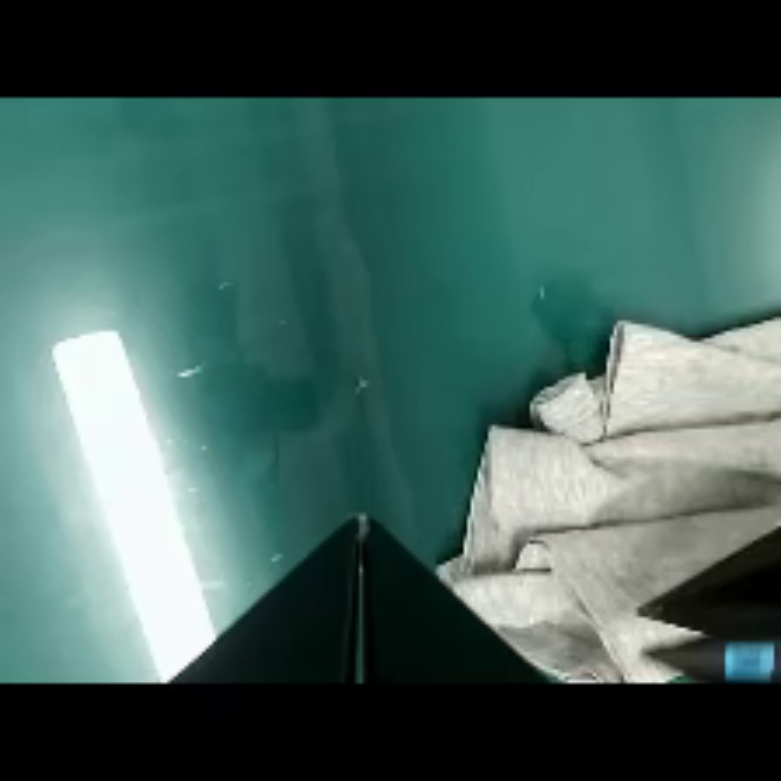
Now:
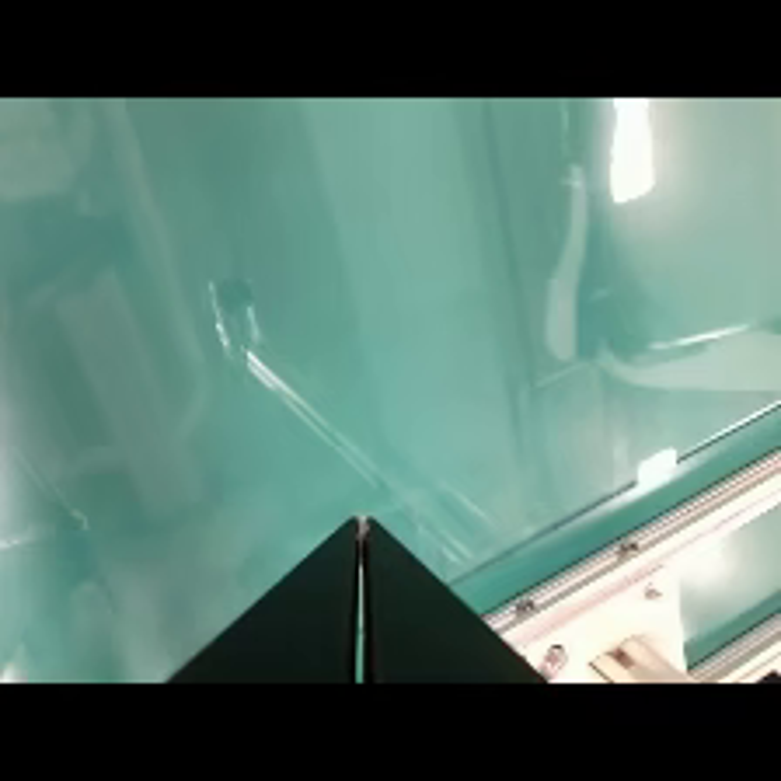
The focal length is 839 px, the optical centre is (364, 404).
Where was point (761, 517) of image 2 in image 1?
out of view
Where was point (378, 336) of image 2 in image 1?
out of view
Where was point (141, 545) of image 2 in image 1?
out of view
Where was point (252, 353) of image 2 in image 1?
out of view
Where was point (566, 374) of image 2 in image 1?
out of view
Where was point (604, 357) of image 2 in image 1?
out of view
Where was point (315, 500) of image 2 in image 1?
out of view
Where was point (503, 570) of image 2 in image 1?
out of view
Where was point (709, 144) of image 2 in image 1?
out of view
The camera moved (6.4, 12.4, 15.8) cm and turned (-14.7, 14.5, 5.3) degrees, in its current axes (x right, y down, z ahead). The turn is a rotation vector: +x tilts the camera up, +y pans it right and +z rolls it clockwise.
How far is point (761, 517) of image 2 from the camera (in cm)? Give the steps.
In image 1: out of view, so can't triangulate
Estimated depth ≈ 50.9 cm
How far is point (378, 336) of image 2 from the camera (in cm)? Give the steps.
In image 1: out of view, so can't triangulate
Estimated depth ≈ 35.9 cm
